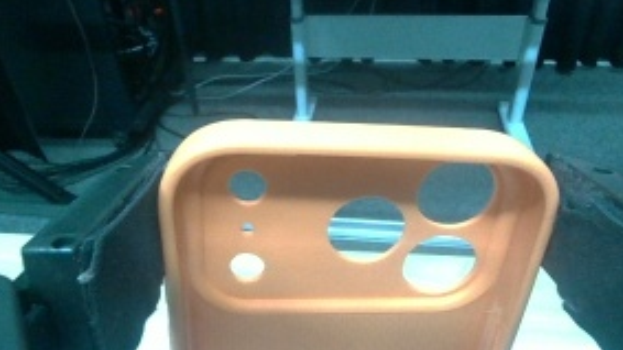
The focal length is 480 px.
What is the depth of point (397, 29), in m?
1.613
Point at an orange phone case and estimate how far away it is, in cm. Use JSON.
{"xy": [313, 337], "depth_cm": 9.7}
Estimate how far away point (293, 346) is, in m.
0.098
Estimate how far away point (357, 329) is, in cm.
9.6
